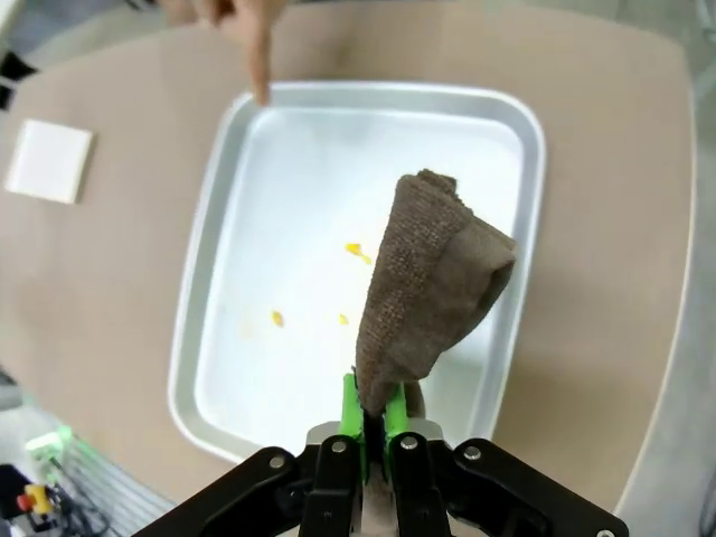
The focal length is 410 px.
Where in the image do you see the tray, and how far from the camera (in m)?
(185, 337), 0.371 m

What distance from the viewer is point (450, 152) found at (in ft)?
1.08

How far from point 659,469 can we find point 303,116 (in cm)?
47.7

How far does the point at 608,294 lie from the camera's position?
27.5cm

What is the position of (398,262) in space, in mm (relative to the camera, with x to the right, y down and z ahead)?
(11, -4, 110)

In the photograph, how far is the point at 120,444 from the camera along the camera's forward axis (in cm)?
43.3

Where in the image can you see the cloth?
[431, 281]

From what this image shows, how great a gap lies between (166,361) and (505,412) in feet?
1.14

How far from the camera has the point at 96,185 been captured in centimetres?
47.5

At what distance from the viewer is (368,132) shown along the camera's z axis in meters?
0.35

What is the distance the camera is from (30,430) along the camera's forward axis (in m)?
0.61

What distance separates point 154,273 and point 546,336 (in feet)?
1.31

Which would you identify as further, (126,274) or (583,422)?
(126,274)

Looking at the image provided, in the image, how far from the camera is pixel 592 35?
0.29 metres

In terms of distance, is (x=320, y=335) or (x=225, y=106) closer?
(x=320, y=335)

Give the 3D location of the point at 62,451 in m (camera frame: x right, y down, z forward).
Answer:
(-0.637, 0.376, 0.657)

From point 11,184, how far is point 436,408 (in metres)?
0.63

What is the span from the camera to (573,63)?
0.973ft

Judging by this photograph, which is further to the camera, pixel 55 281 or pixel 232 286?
pixel 55 281
